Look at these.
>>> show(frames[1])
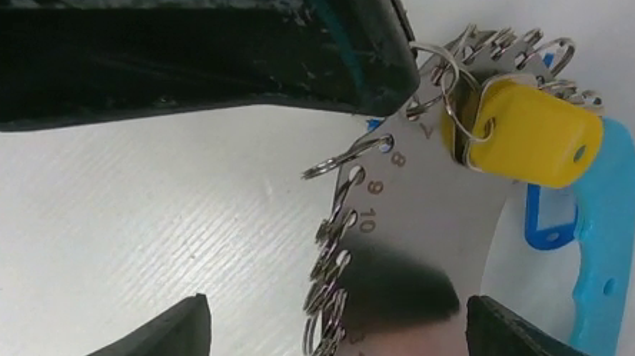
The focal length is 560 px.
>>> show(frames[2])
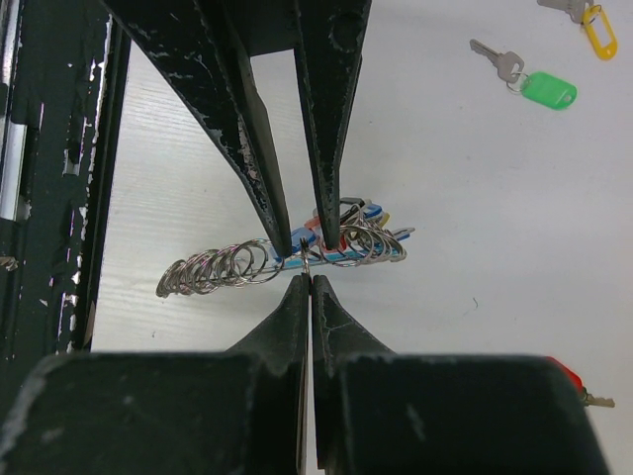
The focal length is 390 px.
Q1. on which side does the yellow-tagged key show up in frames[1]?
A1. Right

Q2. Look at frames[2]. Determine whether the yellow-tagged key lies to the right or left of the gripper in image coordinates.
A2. Right

